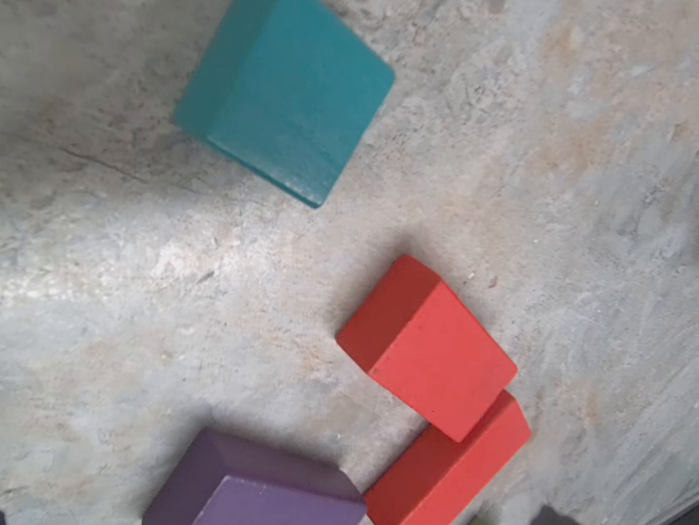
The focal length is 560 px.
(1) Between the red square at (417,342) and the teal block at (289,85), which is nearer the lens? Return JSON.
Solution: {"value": "teal block"}
